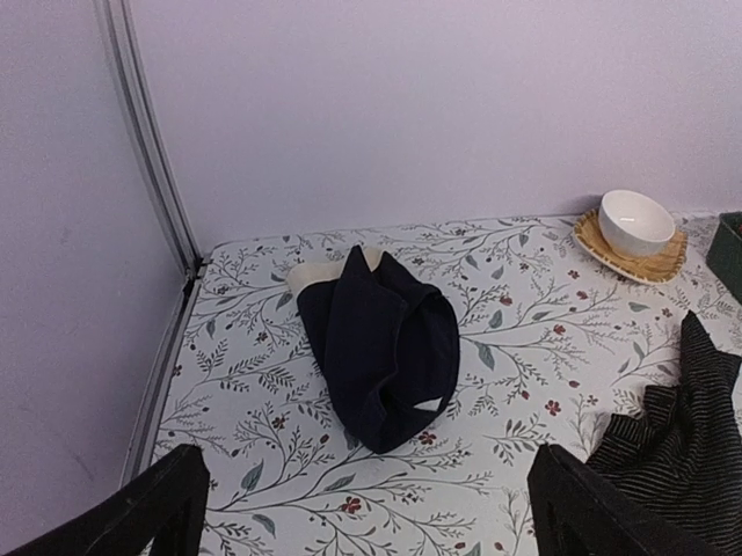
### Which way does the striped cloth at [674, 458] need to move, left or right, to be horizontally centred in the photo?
Left.

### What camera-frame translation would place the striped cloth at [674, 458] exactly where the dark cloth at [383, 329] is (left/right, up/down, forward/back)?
Left 10.0 inches, up 4.1 inches and forward 6.2 inches.

